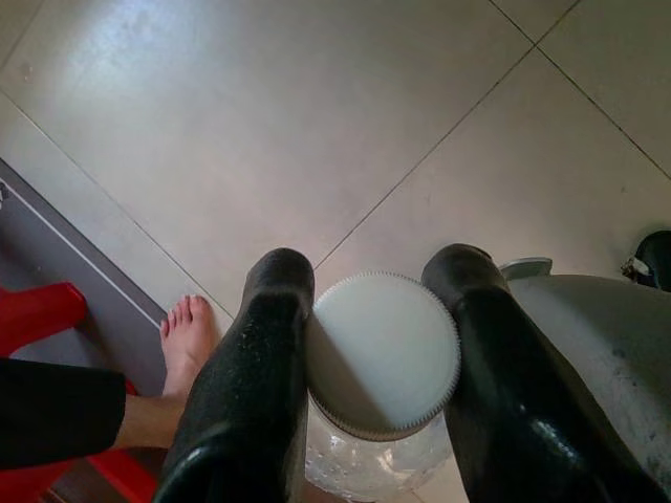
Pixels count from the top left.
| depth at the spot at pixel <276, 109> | 61.7 cm |
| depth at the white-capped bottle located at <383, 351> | 7.1 cm |
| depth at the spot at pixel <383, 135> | 59.7 cm |
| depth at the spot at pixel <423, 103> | 58.2 cm |
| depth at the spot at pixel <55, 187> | 70.5 cm |
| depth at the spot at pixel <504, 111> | 56.8 cm |
